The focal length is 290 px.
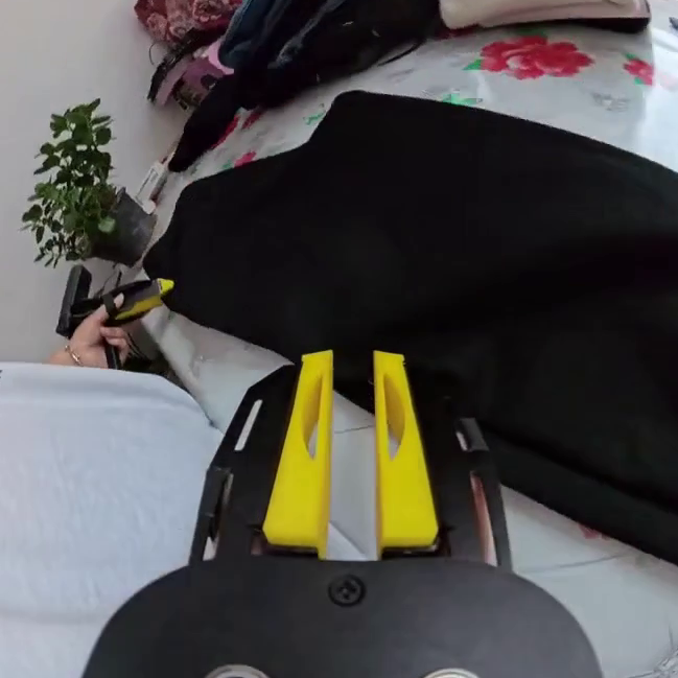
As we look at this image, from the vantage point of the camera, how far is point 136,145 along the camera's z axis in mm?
817

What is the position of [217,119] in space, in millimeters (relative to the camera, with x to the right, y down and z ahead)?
(-311, -579, 615)

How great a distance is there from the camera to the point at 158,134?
85.5 cm

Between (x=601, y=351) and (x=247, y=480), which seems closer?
(x=247, y=480)

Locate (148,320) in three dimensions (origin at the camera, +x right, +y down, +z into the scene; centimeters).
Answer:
(-39.2, -4.5, 53.5)

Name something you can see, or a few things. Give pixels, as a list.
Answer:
- pants [512, 270]
- potted plant [74, 186]

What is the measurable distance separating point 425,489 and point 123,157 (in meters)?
1.315

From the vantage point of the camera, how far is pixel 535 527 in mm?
118

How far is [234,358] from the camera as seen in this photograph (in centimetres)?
32.1

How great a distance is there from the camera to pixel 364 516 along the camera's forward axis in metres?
0.178

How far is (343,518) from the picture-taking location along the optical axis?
0.185 meters

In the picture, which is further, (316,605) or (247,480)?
(247,480)

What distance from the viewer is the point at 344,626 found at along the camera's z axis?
0.034 meters

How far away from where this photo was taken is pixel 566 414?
0.127 metres

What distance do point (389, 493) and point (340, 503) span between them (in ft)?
0.489

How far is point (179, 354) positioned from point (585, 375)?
470 mm

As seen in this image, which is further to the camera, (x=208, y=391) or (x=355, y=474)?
(x=208, y=391)

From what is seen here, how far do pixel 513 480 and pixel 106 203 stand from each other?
2.839 feet
